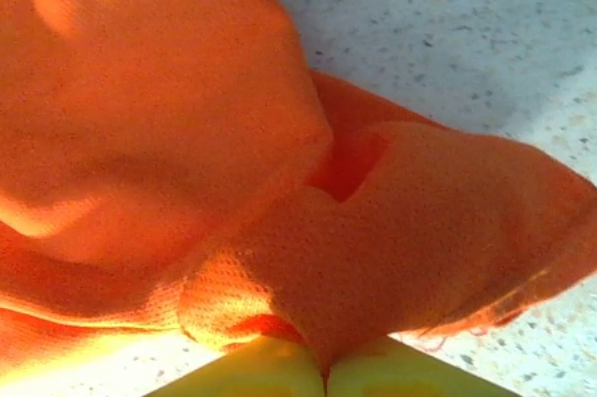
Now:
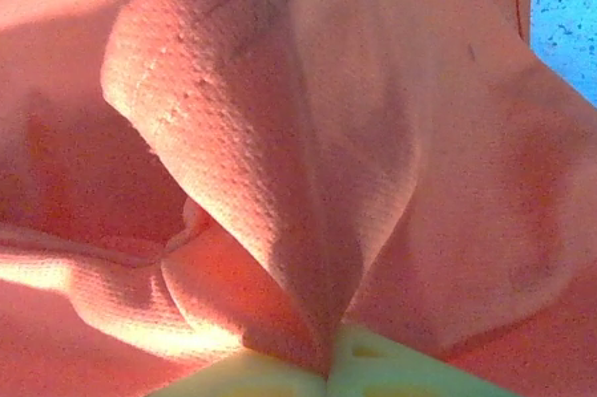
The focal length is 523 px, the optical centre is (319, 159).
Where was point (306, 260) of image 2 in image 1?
moved
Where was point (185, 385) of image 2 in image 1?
on the gripper
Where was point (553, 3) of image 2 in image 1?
out of view
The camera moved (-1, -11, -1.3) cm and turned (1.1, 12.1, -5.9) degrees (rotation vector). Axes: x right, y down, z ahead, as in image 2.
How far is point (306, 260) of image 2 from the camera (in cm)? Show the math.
Same point in image 1: it moved, so can't triangulate
Depth by eye ~ 8.6 cm
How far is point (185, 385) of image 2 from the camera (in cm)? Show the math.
Same point in image 1: it moves with the camera, so can't triangulate
Depth by eye ~ 6.9 cm
